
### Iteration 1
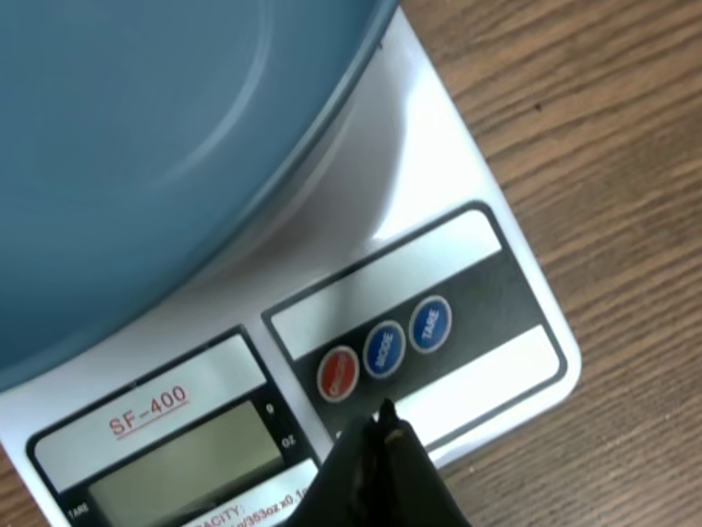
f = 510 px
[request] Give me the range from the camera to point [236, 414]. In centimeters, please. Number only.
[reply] 14.0
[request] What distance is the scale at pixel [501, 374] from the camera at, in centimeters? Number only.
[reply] 13.7

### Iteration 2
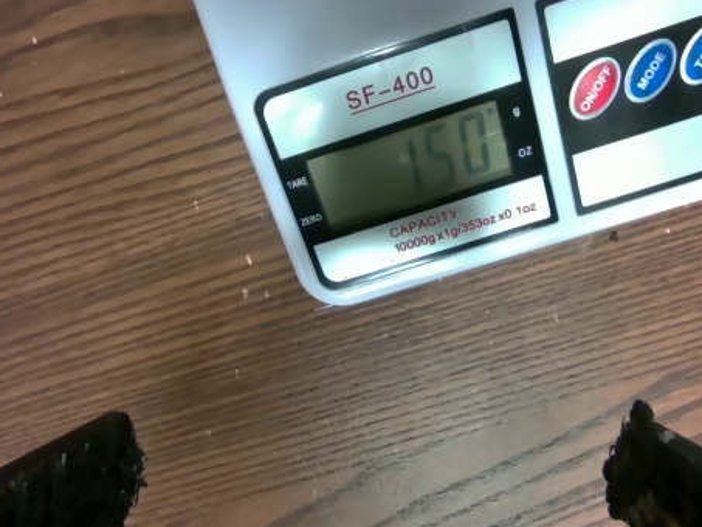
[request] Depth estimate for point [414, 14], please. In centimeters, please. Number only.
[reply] 12.1
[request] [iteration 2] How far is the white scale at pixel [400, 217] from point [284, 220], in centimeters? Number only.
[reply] 3.2
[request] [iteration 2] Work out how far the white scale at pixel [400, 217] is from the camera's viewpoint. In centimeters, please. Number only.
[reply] 13.7
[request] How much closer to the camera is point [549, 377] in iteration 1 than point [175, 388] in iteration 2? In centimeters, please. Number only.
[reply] 3.4
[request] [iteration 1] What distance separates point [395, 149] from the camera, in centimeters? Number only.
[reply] 13.7
